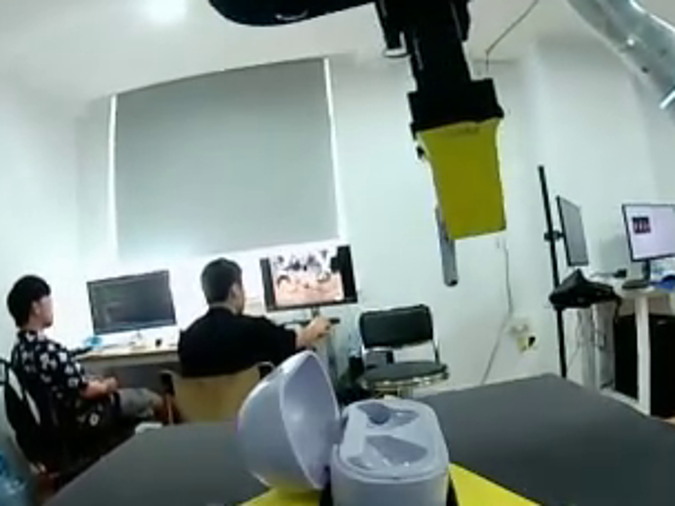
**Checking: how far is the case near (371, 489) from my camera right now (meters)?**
0.075 m.

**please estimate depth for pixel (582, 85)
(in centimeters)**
279.3 cm.

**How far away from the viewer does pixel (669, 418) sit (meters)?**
1.877 m.

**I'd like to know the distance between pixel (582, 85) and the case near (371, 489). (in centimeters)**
342.2 cm.

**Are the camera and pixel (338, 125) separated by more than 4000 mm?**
No.

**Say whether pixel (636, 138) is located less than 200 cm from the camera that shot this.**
No.

